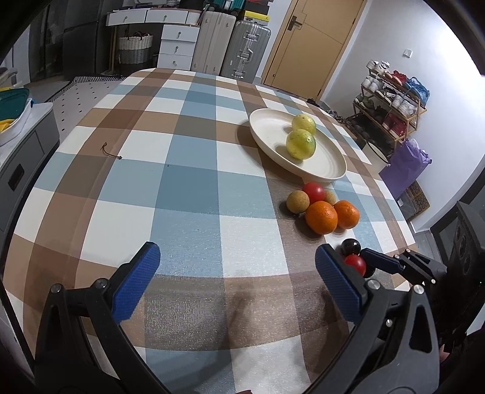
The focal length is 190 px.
right or left: where does the tomato at (354, 260) have to go to get to the plate at (272, 128)?
left
Which 3D move takes the plate at (272, 128) to the speckled green fruit at (300, 142), stated as camera left/right, up/down and forward/back distances? (Unit: millimetres)
right by 28, then down by 50, then back by 82
Does the plate at (272, 128) have to move farther from or closer to the camera to get to the small yellow fruit at (297, 201)?
closer
With the small yellow fruit at (297, 201) as the fixed target, is the plate at (272, 128) moved down or up in the image?
down
With respect to the plate at (272, 128), where is the tomato at (354, 260) in depth from the camera: farther or closer?
closer
On screen, is the tomato at (354, 260) positioned down or up compared with the speckled green fruit at (300, 142)?
down
